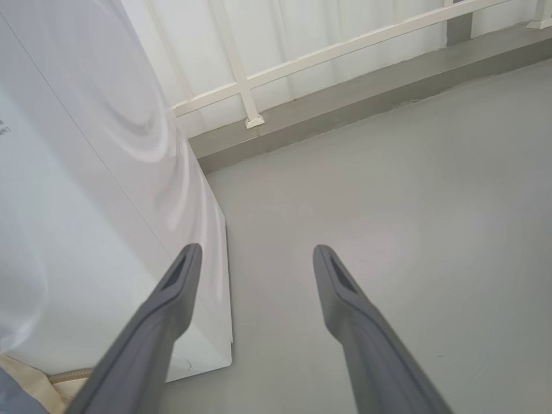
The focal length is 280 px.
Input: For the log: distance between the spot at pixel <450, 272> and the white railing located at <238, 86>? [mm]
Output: 954 millimeters
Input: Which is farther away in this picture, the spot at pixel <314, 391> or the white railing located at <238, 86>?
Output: The white railing located at <238, 86>
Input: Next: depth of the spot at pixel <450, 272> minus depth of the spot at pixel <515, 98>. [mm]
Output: -413 millimeters
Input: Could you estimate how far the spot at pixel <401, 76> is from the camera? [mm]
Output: 1158 millimeters
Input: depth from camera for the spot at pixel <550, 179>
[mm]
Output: 643 millimeters
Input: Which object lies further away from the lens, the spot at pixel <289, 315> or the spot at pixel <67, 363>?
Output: The spot at pixel <289, 315>
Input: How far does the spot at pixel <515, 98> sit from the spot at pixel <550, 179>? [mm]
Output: 433 millimeters
